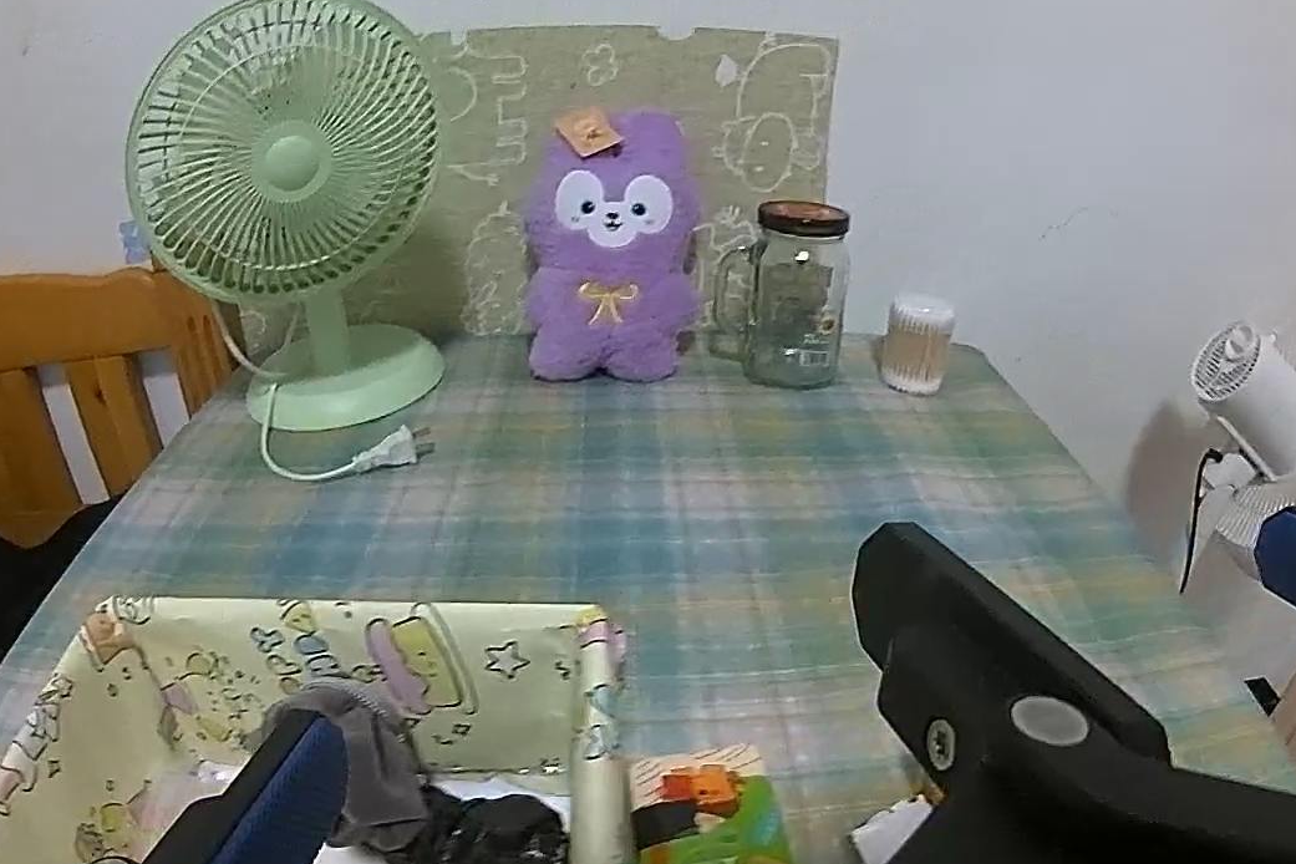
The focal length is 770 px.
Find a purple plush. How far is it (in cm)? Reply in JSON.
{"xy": [611, 220], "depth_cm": 55.4}
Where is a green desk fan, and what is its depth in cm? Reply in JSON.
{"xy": [279, 158], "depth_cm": 38.6}
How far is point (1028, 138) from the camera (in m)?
0.60
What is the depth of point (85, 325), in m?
0.61
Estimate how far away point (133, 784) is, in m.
0.22
